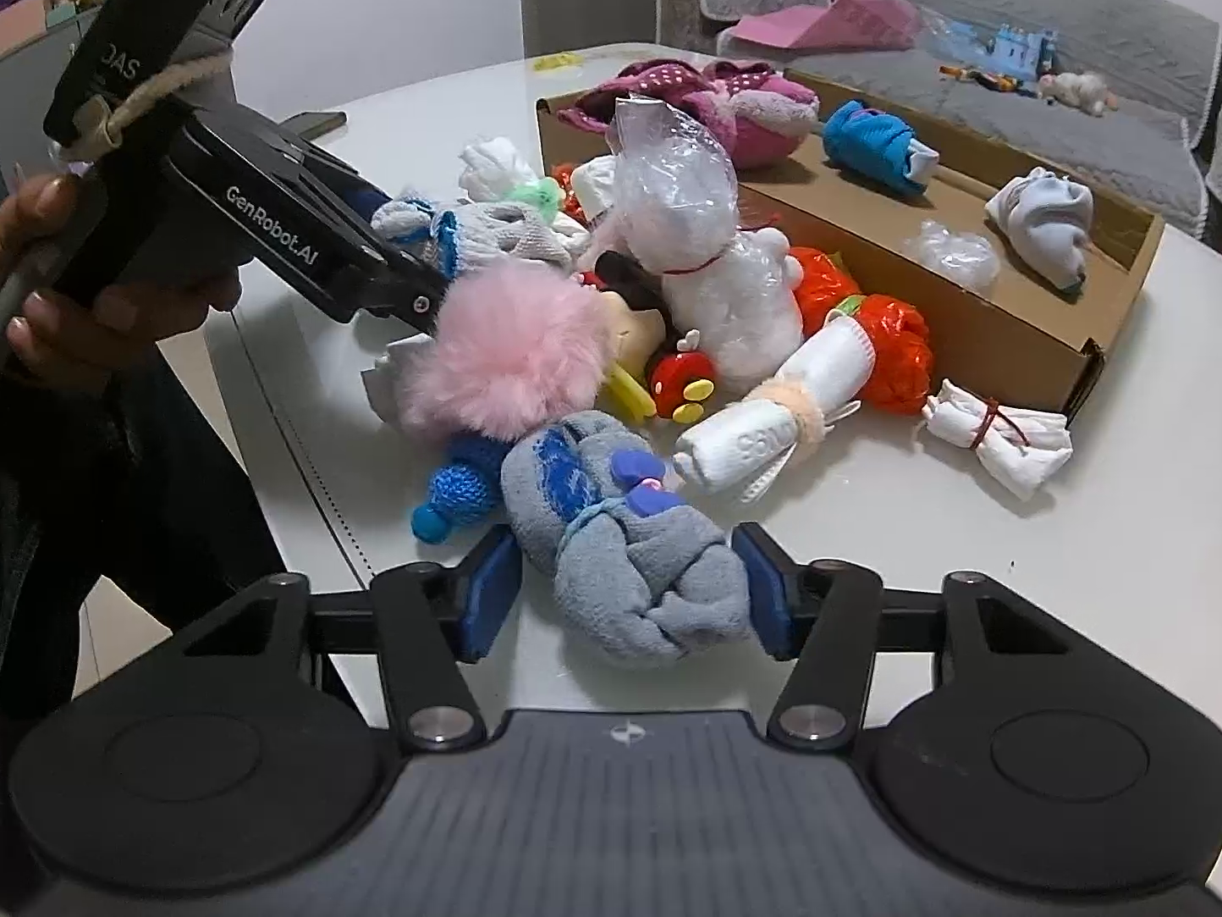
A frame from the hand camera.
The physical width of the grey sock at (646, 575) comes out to thirty-one millimetres.
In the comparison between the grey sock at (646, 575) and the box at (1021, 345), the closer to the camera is the grey sock.
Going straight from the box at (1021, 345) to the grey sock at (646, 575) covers one hundred fifty-three millimetres.
